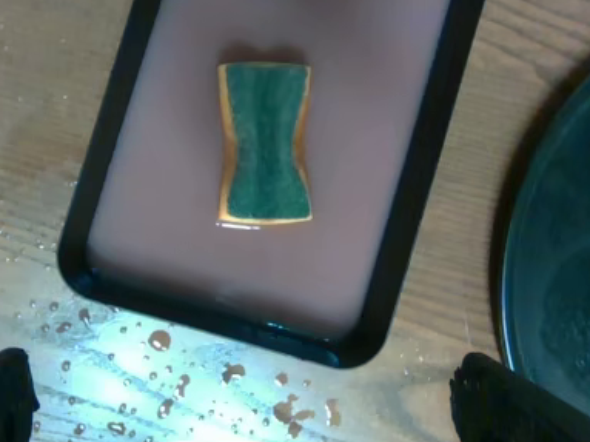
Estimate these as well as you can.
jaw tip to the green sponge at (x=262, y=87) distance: 21.3 centimetres
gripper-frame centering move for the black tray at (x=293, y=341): 3.1 centimetres right, then 14.4 centimetres down
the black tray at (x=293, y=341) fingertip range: 22.6 centimetres
